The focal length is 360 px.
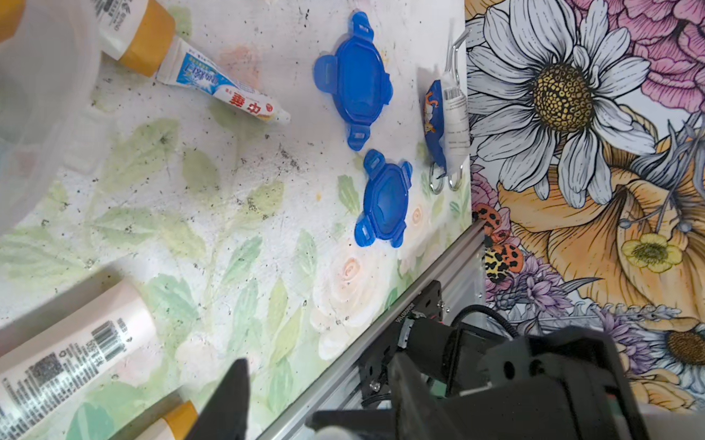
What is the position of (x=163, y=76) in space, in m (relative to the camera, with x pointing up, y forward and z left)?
(0.082, 0.201, 0.116)

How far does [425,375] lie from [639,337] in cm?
41.7

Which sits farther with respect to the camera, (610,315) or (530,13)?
(610,315)

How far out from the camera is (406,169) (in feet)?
1.484

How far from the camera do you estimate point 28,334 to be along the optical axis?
0.176 m

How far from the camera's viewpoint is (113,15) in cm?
16.4

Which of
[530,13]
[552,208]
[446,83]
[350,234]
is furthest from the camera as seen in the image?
[552,208]

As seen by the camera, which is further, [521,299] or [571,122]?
[521,299]

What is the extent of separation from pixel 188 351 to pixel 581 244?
631mm

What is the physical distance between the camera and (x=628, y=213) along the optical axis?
584mm

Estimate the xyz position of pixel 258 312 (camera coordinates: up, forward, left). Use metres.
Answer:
(-0.068, 0.291, 0.077)

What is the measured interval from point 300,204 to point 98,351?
175 millimetres

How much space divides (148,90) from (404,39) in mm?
317

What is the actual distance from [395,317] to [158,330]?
299 millimetres

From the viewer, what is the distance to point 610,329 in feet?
2.180

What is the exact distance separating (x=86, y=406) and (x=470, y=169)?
0.645 meters

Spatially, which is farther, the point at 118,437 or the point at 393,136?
the point at 393,136

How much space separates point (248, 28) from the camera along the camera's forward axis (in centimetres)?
24.8

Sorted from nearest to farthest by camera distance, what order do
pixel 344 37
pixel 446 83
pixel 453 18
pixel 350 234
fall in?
pixel 344 37
pixel 350 234
pixel 446 83
pixel 453 18

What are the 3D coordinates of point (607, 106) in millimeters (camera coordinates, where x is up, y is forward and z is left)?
(161, 548, -377)

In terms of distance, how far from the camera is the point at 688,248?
0.562 metres

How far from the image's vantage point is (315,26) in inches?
11.84

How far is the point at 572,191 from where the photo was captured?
615mm
